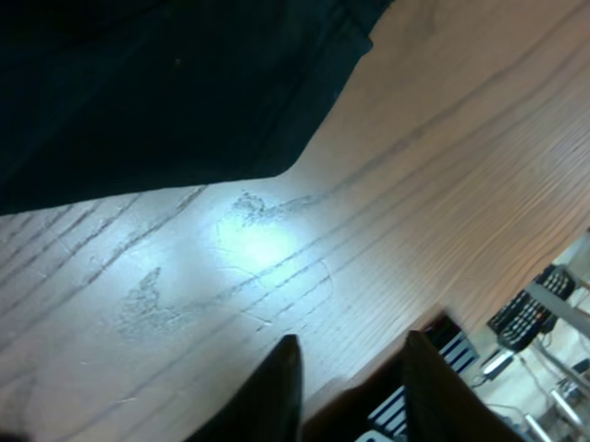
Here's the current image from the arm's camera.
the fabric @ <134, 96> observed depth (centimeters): 15
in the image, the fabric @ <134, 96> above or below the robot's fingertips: above
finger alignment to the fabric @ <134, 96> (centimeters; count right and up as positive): [-8, +5]
